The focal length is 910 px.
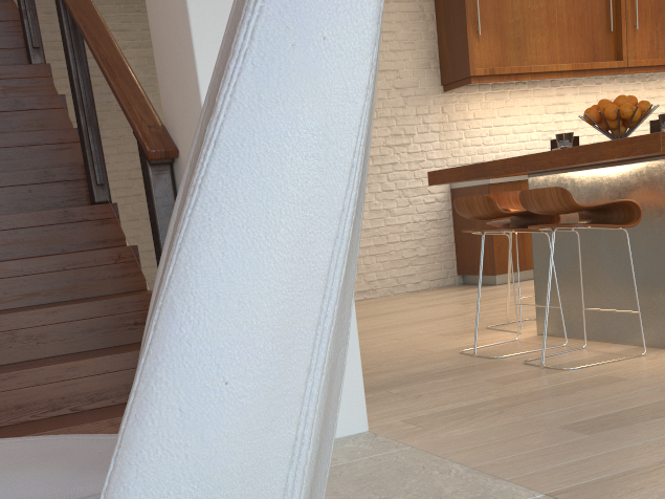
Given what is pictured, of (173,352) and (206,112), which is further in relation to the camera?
(206,112)

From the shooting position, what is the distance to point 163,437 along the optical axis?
0.64 metres

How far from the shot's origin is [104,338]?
12.1ft

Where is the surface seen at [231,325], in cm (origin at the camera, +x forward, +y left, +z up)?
(66, 7, -5)

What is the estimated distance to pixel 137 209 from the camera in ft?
12.1

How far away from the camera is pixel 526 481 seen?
2422 millimetres

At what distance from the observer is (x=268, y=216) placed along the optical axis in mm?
685

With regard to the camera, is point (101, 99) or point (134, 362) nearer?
point (134, 362)

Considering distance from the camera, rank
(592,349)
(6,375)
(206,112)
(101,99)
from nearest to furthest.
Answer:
1. (206,112)
2. (6,375)
3. (101,99)
4. (592,349)

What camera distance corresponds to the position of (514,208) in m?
5.47

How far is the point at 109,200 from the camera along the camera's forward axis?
13.6 feet

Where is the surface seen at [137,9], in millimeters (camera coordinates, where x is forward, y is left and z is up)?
(8845, 1739, 2076)

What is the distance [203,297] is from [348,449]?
2417mm

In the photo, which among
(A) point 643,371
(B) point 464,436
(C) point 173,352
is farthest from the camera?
(A) point 643,371

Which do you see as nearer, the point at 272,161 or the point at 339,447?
the point at 272,161

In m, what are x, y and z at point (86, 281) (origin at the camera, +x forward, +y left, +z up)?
(3.89, 1.03, -0.14)

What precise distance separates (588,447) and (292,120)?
2.25 meters

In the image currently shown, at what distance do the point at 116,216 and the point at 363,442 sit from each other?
1.63 metres

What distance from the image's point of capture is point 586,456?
8.51 feet

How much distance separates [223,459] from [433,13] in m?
8.02

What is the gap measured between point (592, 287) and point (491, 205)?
0.68 m

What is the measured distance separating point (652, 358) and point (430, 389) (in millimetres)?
995

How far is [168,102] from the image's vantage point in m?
3.31
